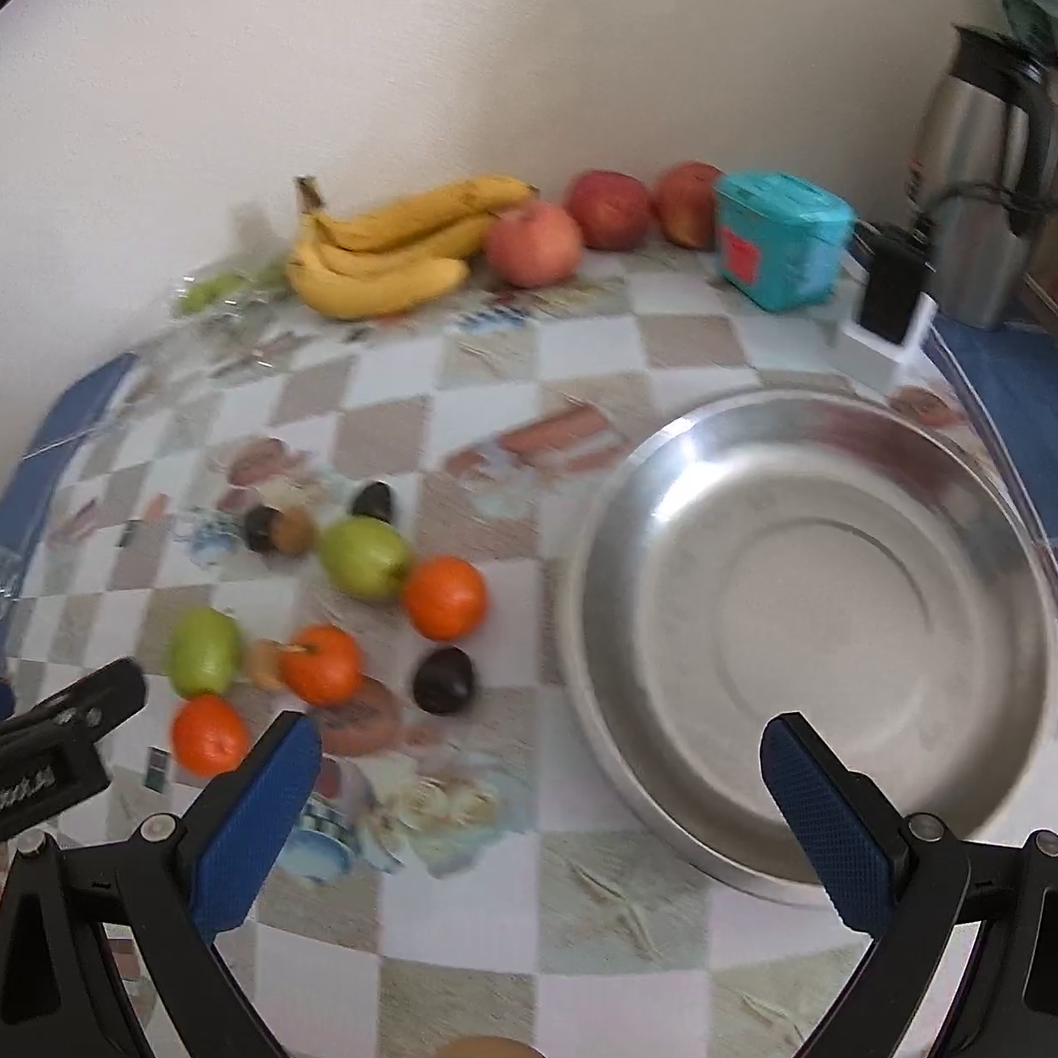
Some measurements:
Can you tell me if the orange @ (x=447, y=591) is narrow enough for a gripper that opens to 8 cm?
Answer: Yes
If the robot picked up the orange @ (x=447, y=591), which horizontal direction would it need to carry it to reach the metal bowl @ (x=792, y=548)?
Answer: Right
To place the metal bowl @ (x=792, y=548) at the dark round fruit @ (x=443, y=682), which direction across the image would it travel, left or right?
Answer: Left
